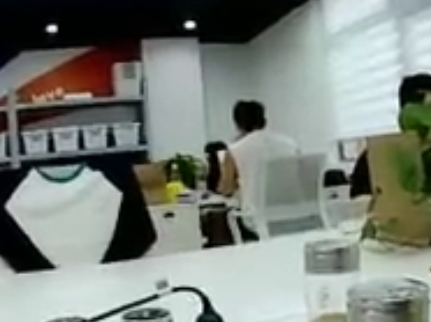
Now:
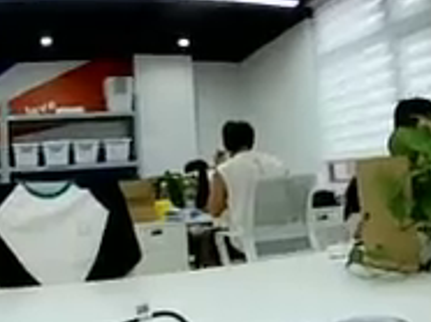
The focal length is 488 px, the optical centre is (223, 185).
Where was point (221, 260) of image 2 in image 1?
[234, 240]
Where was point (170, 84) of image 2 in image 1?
[178, 67]
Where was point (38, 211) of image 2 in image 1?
[52, 195]
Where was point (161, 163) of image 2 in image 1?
[171, 146]
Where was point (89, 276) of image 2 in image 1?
[104, 258]
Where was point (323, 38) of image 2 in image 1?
[330, 18]
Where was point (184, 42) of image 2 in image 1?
[190, 25]
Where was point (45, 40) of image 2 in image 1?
[51, 28]
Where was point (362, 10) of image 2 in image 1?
out of view
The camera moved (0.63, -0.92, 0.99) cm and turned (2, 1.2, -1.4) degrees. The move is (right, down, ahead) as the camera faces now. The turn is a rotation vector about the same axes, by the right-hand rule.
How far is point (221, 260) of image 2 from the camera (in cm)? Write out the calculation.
Same point in image 1: (234, 240)
Lens distortion: small
Corrected for the turn = (234, 240) rotated by (-2, -1.2, 1.4) degrees = (222, 257)
Parallax in y = 257 - 260 = -3 px, too small to triangulate
Depth by eye ≈ 305.0 cm
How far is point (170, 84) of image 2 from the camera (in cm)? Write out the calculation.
Same point in image 1: (178, 67)
Lens distortion: small
Corrected for the turn = (178, 67) rotated by (-2, -1.2, 1.4) degrees = (171, 83)
Parallax in x = 171 - 170 = 1 px, too small to triangulate
Depth by eye ≈ 535.4 cm
